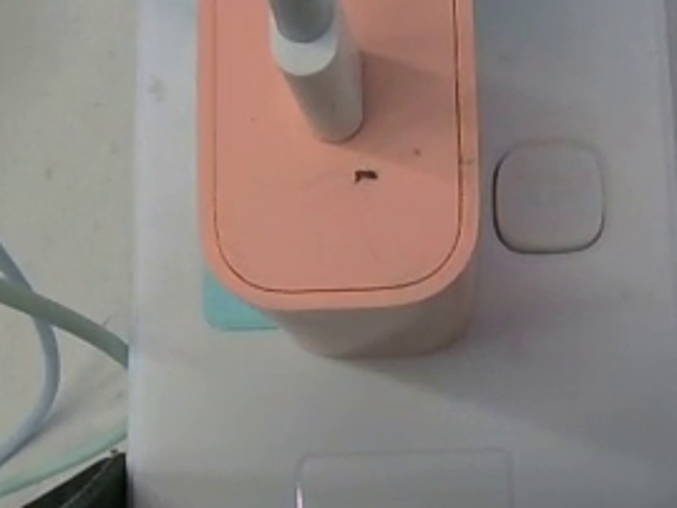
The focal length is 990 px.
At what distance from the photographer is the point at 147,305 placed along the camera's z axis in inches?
5.63

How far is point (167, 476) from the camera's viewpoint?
136 mm

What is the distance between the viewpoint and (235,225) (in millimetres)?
105

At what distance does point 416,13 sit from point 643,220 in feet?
0.154

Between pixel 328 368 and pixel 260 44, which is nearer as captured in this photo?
pixel 260 44

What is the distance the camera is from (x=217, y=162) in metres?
0.107

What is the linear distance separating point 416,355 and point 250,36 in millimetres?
47

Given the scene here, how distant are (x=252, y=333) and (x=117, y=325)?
9.6cm

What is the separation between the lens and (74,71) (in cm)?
25.1

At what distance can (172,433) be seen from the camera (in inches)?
5.42

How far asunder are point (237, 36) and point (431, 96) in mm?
22

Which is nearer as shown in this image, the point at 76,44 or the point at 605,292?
the point at 605,292

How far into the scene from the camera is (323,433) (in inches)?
5.27

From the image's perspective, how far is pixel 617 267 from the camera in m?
0.133

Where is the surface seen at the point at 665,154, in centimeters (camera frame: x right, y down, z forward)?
(4.5, -1.4, 13.6)

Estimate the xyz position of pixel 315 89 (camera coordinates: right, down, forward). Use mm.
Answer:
(-2, -16, 98)

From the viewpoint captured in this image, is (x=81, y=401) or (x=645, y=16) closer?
(x=645, y=16)
